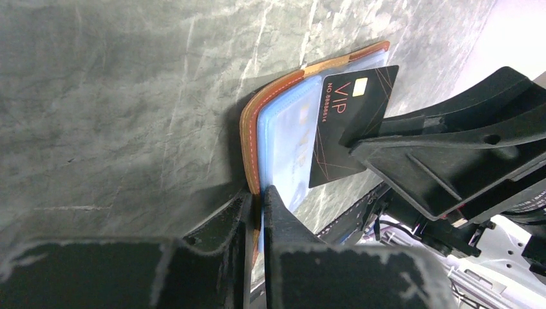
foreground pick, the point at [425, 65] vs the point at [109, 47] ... The point at [109, 47]
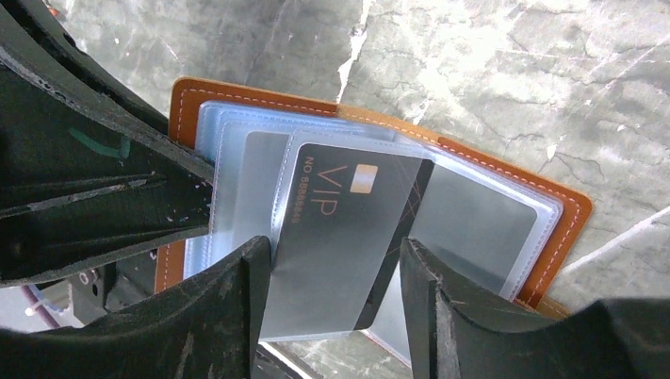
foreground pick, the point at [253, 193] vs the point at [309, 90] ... The point at [253, 193]
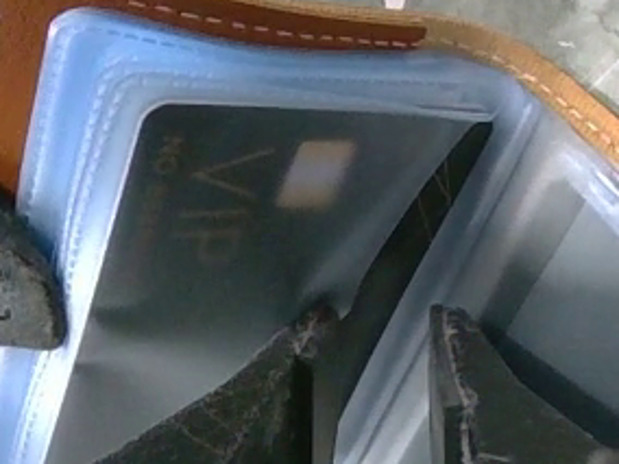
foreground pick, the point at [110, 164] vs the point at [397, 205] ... The point at [110, 164]
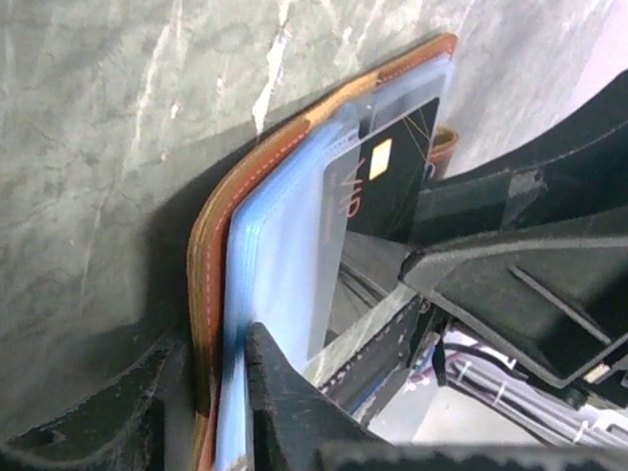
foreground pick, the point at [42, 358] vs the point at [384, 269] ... The point at [42, 358]
